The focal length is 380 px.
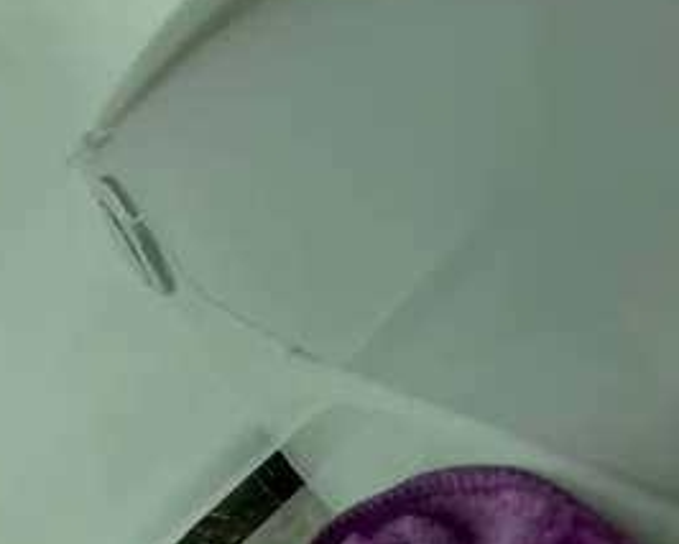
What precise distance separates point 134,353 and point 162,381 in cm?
5.0

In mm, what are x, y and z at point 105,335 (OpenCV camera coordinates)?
(-266, 57, 412)

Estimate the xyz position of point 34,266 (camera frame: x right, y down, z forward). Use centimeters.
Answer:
(-31.5, -2.6, 36.6)

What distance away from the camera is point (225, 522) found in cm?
49.2

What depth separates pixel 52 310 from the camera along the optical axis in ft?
1.237

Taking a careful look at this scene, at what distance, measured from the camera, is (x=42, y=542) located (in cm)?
34.0

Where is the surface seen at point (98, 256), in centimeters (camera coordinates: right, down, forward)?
(-26.0, -3.0, 40.6)

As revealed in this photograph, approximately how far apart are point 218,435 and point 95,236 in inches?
11.67

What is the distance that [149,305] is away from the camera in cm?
44.2

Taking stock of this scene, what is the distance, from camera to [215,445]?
1.617 feet

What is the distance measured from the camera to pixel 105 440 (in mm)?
405

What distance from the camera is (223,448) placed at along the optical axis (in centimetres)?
49.9

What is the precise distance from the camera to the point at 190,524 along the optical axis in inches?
18.03

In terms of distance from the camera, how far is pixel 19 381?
0.351 m
